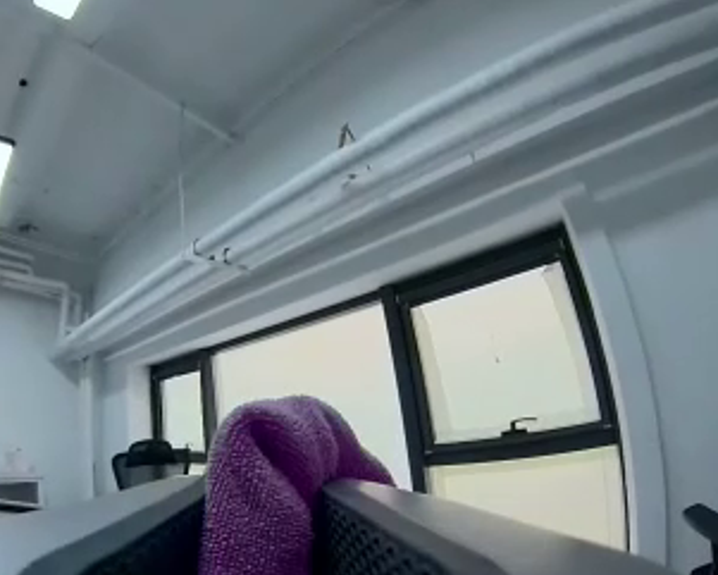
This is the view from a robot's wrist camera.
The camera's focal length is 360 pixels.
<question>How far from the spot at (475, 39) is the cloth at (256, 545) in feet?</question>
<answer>6.6</answer>
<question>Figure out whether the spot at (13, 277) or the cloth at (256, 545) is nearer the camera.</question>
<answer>cloth at (256, 545)</answer>
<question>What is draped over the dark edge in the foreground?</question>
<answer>A purple cloth</answer>
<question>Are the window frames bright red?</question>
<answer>No, they are black.</answer>
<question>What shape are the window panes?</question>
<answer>The window panes are rectangular.</answer>
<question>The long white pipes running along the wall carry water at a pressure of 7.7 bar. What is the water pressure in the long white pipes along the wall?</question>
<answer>7.7 bar</answer>
